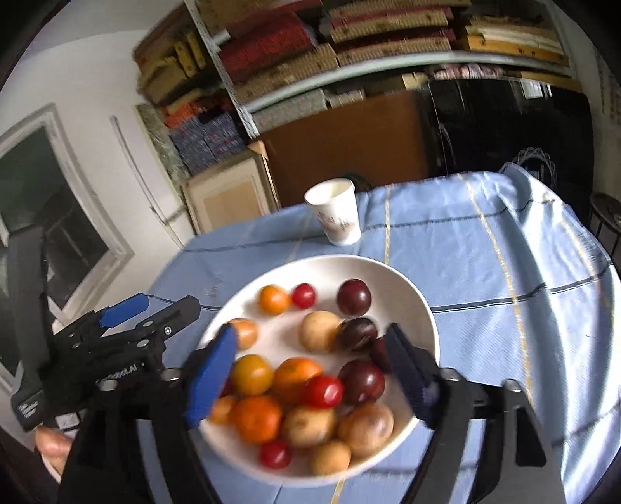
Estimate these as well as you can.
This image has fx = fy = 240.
<question>Which of the orange near (257,417) or the dark purple fruit near (354,294) could be slid left, as the camera sees it, without getting any closer to the other?
Options: the dark purple fruit | the orange</question>
<answer>the orange</answer>
<question>Assuming the dark purple fruit near (354,294) and the orange near (257,417) were identical in real size, which would cover more pixels, the orange near (257,417) or the dark purple fruit near (354,294)?
Options: the dark purple fruit | the orange</question>
<answer>the orange</answer>
<question>Is the claim 'the paper cup is nearer the camera than the dark purple fruit near (354,294)' false?
Options: no | yes</question>
<answer>yes</answer>
